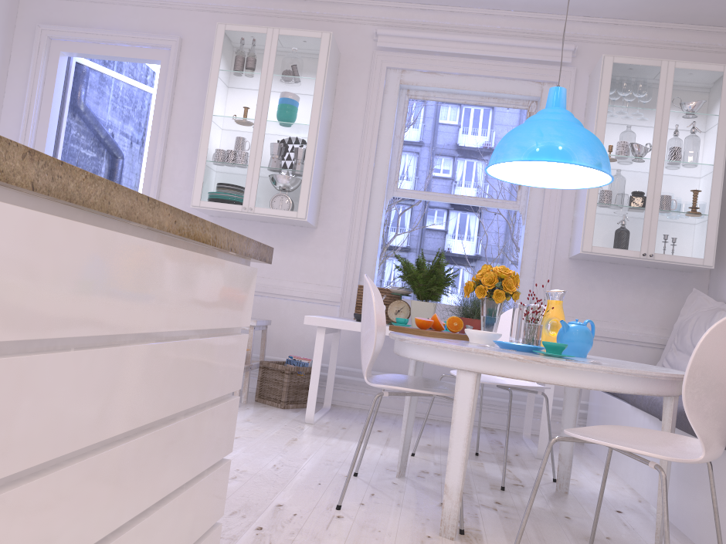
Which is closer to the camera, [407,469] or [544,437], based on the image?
[407,469]

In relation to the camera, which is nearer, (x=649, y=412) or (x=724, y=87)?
(x=649, y=412)

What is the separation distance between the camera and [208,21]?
5.19 meters

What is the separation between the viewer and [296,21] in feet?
16.8

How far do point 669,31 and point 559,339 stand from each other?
3.16 metres

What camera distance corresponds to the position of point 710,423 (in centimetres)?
174

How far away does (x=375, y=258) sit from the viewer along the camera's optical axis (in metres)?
4.97

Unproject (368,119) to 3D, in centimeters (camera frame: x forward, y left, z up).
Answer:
(500, -4, 111)

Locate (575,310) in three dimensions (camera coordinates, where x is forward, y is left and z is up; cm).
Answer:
(476, -147, -27)

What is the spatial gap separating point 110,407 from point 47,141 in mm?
4963

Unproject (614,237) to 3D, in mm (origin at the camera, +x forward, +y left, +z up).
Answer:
(4378, -1604, 222)

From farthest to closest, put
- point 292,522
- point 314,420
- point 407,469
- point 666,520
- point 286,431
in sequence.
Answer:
1. point 314,420
2. point 286,431
3. point 407,469
4. point 292,522
5. point 666,520

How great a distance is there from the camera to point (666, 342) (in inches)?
183

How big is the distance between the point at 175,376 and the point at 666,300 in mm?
4215

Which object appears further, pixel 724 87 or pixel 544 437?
pixel 724 87

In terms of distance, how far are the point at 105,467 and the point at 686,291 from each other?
4499 mm

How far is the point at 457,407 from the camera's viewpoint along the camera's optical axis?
7.45ft

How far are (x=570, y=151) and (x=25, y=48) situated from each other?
447 centimetres

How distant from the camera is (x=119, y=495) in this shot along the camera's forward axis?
1072 mm

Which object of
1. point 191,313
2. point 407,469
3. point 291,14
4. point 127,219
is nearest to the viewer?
point 127,219

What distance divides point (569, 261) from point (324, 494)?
9.42 ft

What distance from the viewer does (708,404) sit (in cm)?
172

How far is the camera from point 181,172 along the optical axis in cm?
514
